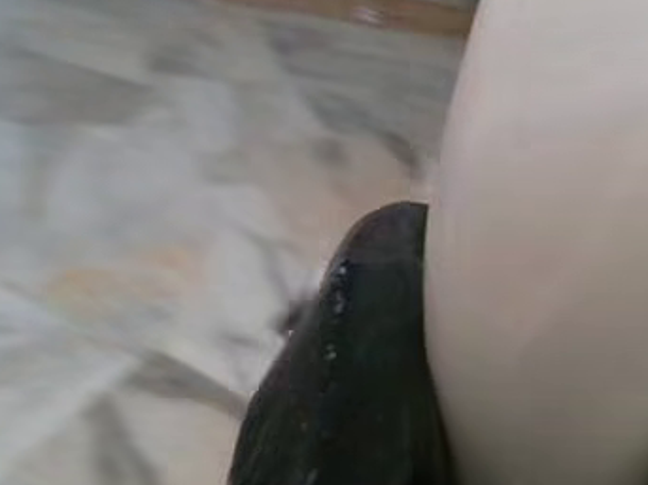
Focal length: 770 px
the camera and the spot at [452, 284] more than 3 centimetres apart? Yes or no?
Yes
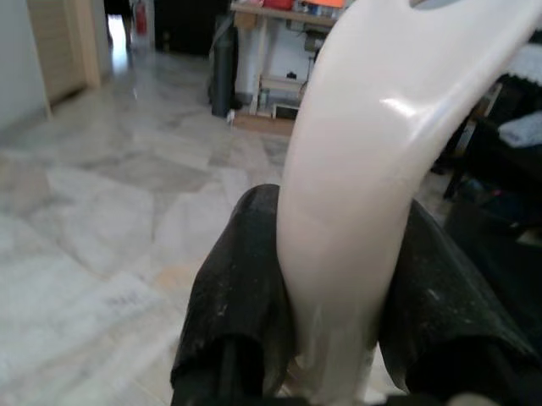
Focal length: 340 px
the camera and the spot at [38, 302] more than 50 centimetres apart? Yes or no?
Yes
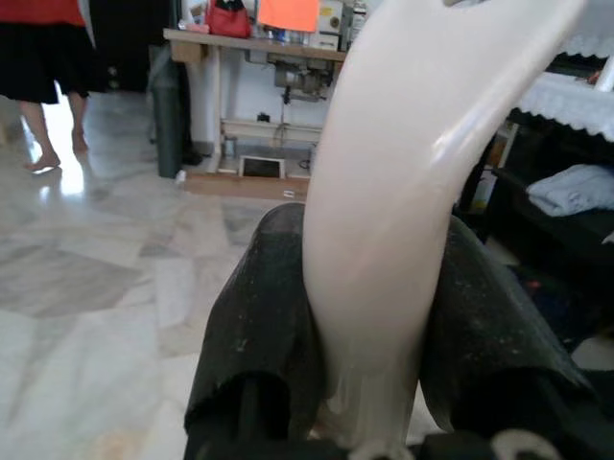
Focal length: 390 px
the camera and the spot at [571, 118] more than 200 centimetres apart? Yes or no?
No
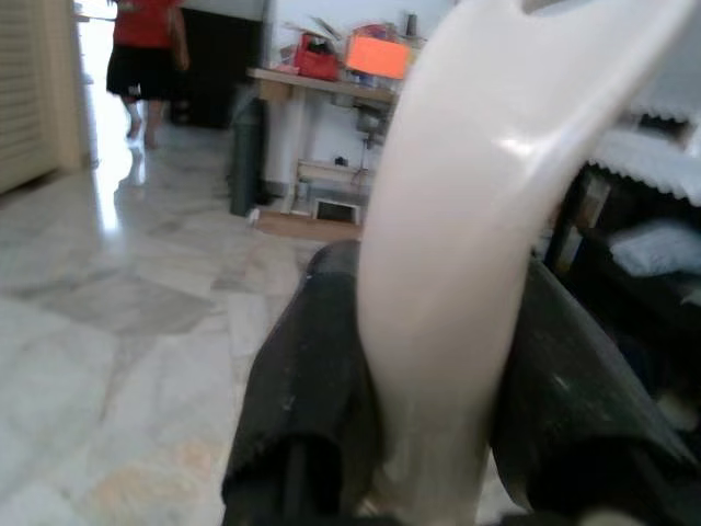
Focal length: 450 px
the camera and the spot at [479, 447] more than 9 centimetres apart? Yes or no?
No
